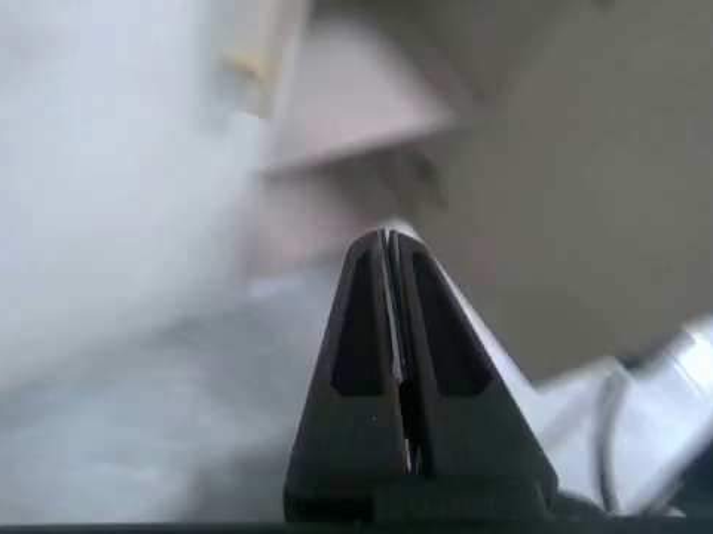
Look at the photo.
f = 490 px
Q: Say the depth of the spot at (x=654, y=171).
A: roughly 0.565 m
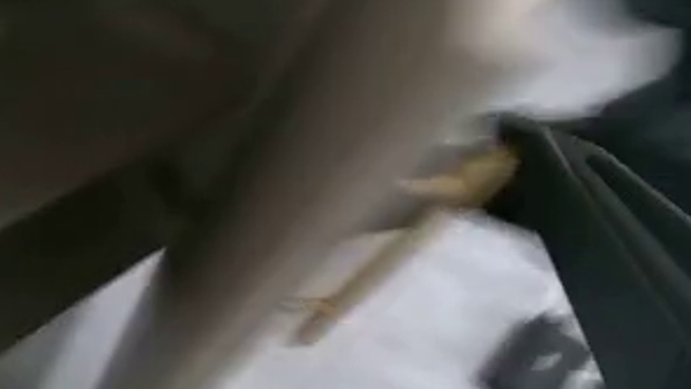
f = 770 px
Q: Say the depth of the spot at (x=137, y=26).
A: roughly 0.648 m
